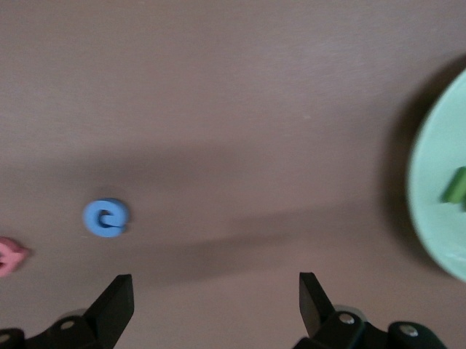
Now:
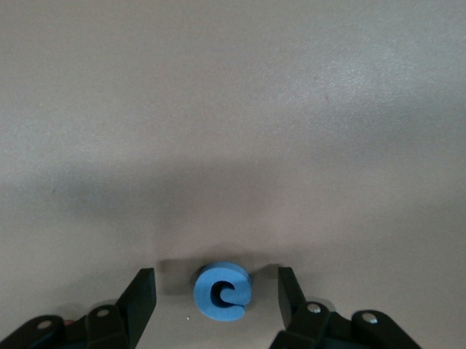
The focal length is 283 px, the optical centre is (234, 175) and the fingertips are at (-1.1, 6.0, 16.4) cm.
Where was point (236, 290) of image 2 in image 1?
[112, 216]
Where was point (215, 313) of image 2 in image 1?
[99, 231]
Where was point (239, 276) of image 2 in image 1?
[116, 208]
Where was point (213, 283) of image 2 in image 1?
[97, 210]
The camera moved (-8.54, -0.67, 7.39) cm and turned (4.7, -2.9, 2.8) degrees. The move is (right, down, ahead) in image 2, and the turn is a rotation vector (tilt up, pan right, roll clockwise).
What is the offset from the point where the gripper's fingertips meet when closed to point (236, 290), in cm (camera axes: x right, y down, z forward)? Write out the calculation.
Match in image 1: (112, 216)
Lens distortion: small
Corrected for the turn = (112, 216) rotated by (-4.7, 2.9, -2.8) degrees = (130, 245)
Shift in x = 130 − 236 = -106 px
Pixels from centre = 130 − 234 = -104 px
Depth = (focal length × move right − pixels from centre × move ahead) ÷ shift = (283 × (-8.54) − (-104) × 7.39) ÷ (-106) = (-2416.82 − (-768.56)) ÷ (-106) = -1648.26 ÷ (-106) = 15.5 cm
Right of the camera = (x − centre x) × depth ÷ focal length = (236 − 234) × 15.5 ÷ 283 = 0.1 cm
Down from the camera = (y − centre y) × depth ÷ focal length = (290 − 175) × 15.5 ÷ 283 = 6.3 cm
Offset = (right, down, depth) − fingertips = (0.1, 6.3, 15.5) − (-1.1, 6.0, 16.4) = (1.2, 0.3, -0.9) cm
Would closing now pinch that exact spot? yes
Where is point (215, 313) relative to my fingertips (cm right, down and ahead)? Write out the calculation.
Match in image 1: (99, 231)
Lens distortion: small
Corrected for the turn = (99, 231) rotated by (-4.7, 2.9, -2.8) degrees = (117, 260)
Shift in x = 117 − 215 = -98 px
Pixels from centre = 117 − 234 = -117 px
Depth = (focal length × move right − pixels from centre × move ahead) ÷ shift = (283 × (-8.54) − (-117) × 7.39) ÷ (-98) = (-2416.82 − (-864.63)) ÷ (-98) = -1552.19 ÷ (-98) = 15.8 cm
Right of the camera = (x − centre x) × depth ÷ focal length = (215 − 234) × 15.8 ÷ 283 = -1.1 cm
Down from the camera = (y − centre y) × depth ÷ focal length = (313 − 175) × 15.8 ÷ 283 = 7.7 cm
Offset = (right, down, depth) − fingertips = (-1.1, 7.7, 15.8) − (-1.1, 6.0, 16.4) = (0.0, 1.7, -0.6) cm
Would closing now pinch that exact spot? no
